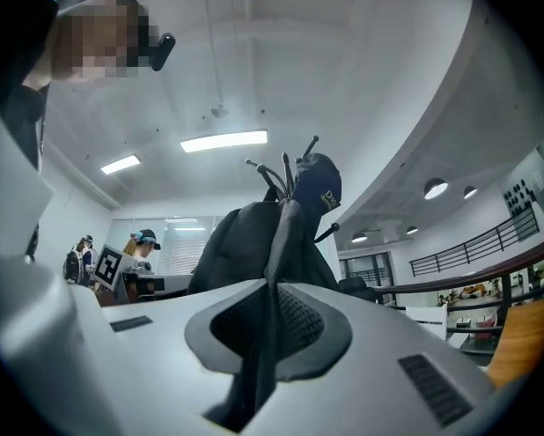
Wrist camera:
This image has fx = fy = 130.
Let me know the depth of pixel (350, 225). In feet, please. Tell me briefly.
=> 14.2 feet.
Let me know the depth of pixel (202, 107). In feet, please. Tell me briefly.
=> 5.7 feet.
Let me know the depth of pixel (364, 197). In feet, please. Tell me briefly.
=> 5.3 feet.
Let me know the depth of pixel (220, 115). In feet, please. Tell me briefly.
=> 3.9 feet.
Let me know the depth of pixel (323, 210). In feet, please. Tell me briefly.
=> 0.9 feet.
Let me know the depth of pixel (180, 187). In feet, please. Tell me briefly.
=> 9.1 feet.
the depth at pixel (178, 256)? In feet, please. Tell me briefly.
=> Maybe 7.1 feet.
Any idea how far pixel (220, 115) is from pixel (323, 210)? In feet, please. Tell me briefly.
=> It comes to 5.2 feet.
